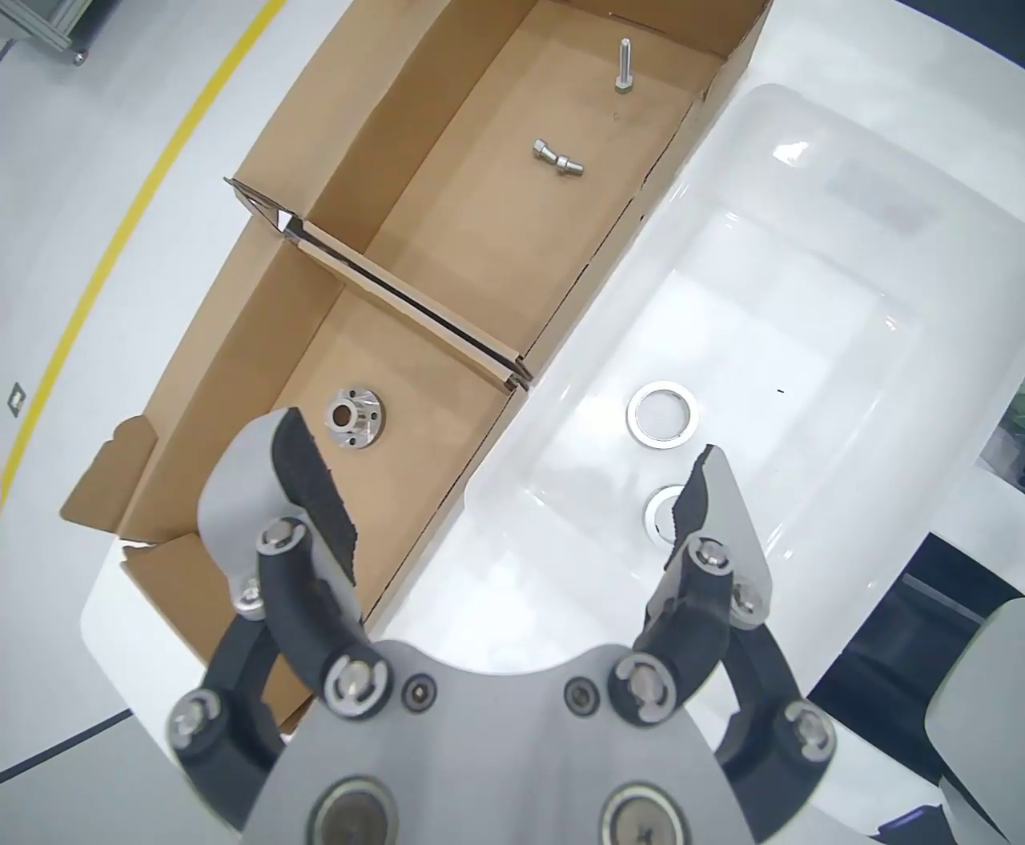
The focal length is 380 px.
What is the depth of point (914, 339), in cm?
25.2
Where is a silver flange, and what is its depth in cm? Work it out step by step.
Pixel: (354, 414)
Edge pixels: (355, 387), (355, 449)
Size in the image = 449 - 387 = 62 px
Physical size: about 5.4 cm
Depth = focal length * physical size / size in the image = 380 * 5.4 / 62 = 33.1 cm
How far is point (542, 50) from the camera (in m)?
0.325
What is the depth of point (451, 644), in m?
0.309
